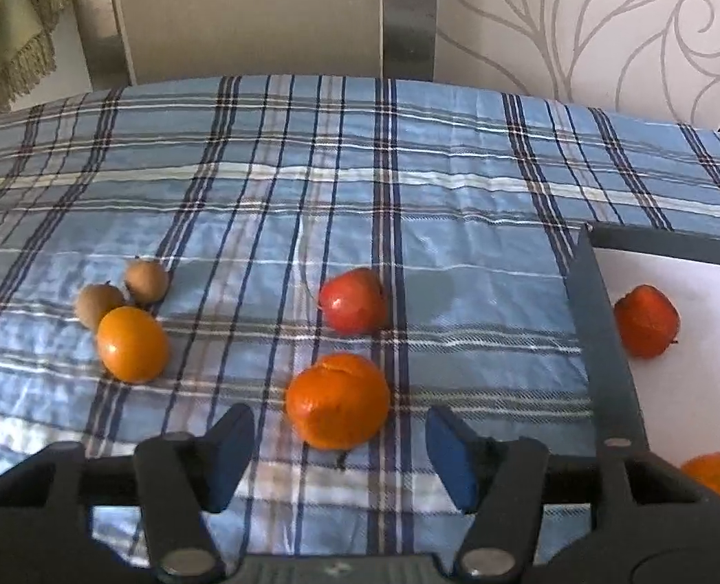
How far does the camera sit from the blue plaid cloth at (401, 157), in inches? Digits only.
14.1
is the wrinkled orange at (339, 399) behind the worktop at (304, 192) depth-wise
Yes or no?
no
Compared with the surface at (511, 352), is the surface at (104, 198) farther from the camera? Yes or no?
yes
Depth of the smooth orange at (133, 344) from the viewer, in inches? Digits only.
8.1
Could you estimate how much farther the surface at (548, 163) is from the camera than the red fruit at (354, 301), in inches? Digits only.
5.3
